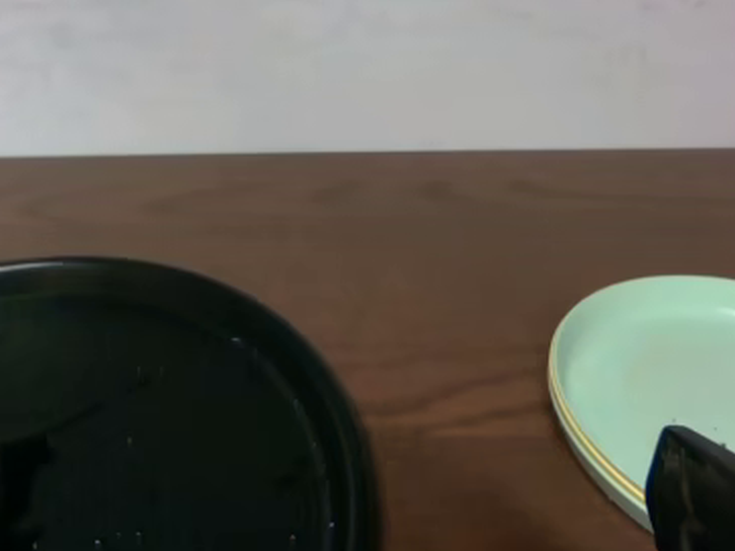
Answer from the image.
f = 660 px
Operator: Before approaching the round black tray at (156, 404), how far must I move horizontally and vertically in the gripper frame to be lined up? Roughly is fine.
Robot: Left: 9 cm and down: 15 cm
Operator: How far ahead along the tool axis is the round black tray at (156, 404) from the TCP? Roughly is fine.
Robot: 21 cm
